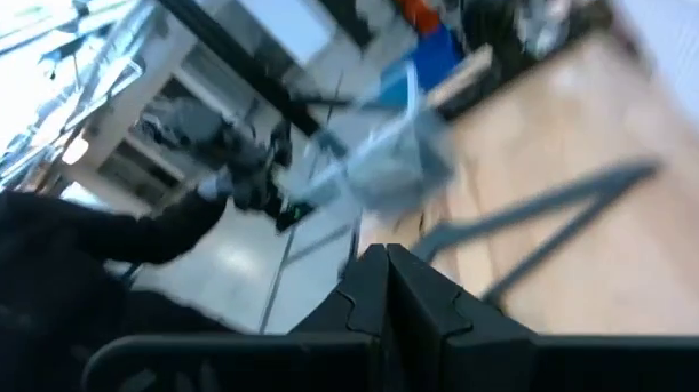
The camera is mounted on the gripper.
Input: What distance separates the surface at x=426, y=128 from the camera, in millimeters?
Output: 513
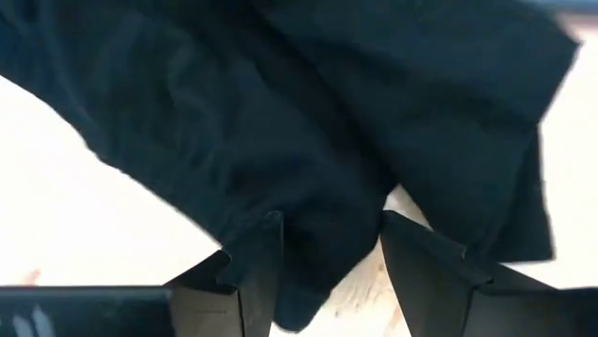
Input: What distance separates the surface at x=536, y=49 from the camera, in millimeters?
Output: 96
